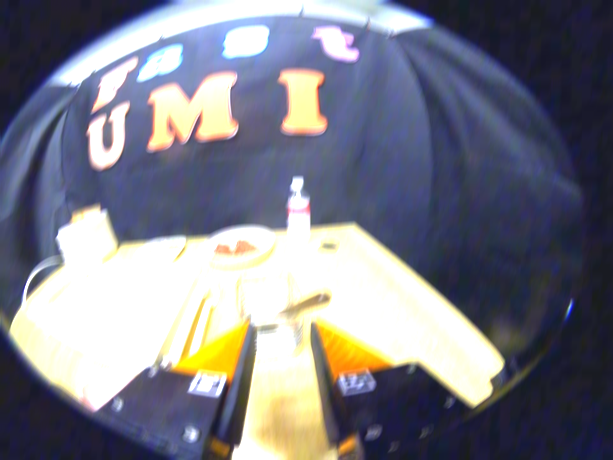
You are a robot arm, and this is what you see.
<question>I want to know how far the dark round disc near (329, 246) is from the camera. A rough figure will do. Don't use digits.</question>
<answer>fifty-three centimetres</answer>
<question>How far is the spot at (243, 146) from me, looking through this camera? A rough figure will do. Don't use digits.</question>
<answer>sixty centimetres</answer>
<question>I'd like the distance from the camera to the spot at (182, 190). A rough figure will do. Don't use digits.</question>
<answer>sixty-one centimetres</answer>
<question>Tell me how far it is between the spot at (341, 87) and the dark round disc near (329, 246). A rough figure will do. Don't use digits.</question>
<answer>sixty-three centimetres</answer>
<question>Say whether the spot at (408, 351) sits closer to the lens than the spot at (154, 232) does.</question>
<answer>yes</answer>
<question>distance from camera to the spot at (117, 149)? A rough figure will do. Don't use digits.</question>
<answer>forty-nine centimetres</answer>
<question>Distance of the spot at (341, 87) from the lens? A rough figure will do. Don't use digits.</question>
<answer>fifty-six centimetres</answer>
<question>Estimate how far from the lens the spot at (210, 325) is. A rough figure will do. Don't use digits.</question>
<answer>twenty-seven centimetres</answer>
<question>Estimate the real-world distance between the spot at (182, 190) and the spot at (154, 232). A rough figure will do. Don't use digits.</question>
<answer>twenty-three centimetres</answer>
